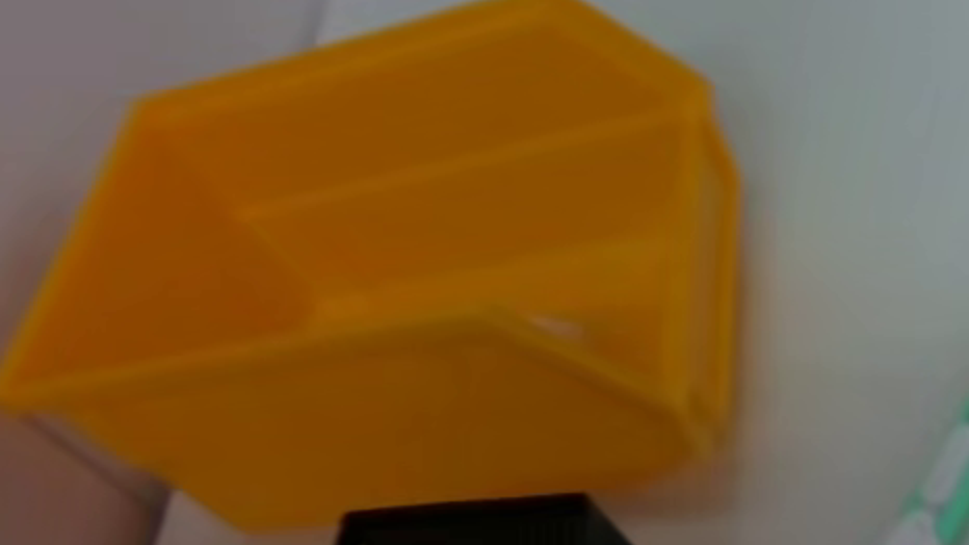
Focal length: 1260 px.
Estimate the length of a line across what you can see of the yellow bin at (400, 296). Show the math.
Real size ≈ 23.6 cm
Edges: (33, 299), (738, 220)
Size in the image = √((738 - 33)² + (299 - 220)²) = 709 px
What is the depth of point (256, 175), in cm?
49.2
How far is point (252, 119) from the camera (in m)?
0.468
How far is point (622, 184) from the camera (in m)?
0.467
